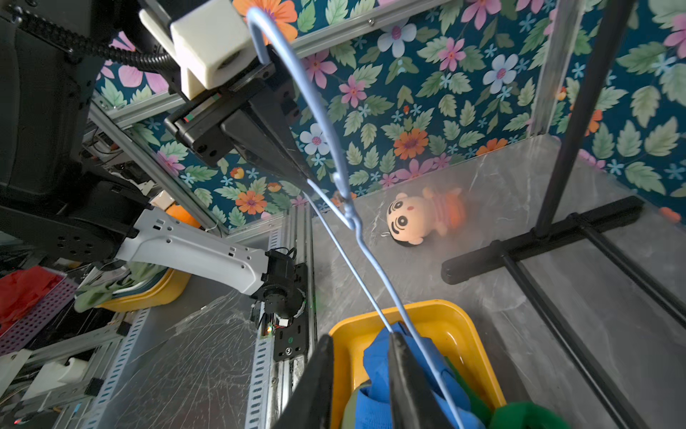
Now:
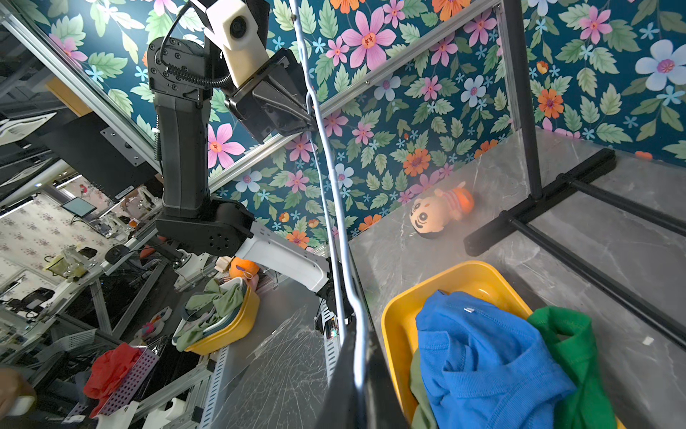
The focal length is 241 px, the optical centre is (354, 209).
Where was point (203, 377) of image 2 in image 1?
[113, 339]
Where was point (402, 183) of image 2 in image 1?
[388, 164]
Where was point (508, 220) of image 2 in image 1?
[499, 255]
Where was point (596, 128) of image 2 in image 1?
[628, 164]
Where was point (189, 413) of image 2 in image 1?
[85, 383]
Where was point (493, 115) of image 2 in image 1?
[513, 110]
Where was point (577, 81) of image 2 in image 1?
[631, 100]
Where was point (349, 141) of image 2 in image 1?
[334, 98]
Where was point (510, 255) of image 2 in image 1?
[490, 296]
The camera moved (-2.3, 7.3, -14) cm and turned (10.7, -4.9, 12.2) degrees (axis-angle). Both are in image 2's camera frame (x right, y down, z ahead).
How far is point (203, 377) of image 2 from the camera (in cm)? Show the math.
Match in image 1: (113, 339)
Lens distortion: small, but non-square pixels can throw off triangulation
Depth ≈ 73.1 cm
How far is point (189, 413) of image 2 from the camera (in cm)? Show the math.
Match in image 1: (85, 383)
Lens distortion: small, but non-square pixels can throw off triangulation
Depth ≈ 64.7 cm
